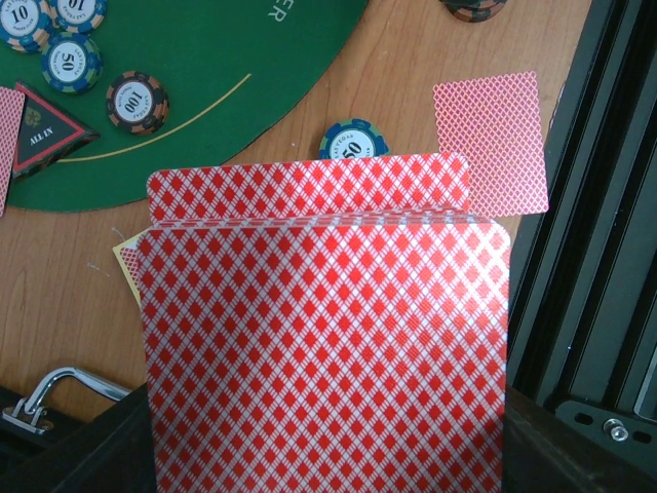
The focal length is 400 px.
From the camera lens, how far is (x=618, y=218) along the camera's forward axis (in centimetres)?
25.0

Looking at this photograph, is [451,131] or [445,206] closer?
[445,206]

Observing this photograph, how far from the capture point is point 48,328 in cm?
29.4

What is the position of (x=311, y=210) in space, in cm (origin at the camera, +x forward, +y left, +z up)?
(8.0, 0.3, 0.8)

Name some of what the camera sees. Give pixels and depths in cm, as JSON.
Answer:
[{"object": "triangle marker", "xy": [46, 139], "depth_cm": 27.2}]

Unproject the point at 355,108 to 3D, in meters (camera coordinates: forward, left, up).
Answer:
(0.260, -0.020, 0.091)

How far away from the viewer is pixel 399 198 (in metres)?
0.08

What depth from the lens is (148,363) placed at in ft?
0.23

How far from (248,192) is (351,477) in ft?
0.18

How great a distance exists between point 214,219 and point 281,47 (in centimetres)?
22.1

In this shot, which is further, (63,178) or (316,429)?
(63,178)

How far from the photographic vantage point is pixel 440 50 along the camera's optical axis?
0.25 meters

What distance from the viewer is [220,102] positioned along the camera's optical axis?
268 mm

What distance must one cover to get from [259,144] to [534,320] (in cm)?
22.3

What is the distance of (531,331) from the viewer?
0.28 metres

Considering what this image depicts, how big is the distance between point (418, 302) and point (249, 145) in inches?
8.93

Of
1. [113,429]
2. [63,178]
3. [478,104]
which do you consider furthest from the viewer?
[63,178]

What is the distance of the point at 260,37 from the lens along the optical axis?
263 millimetres
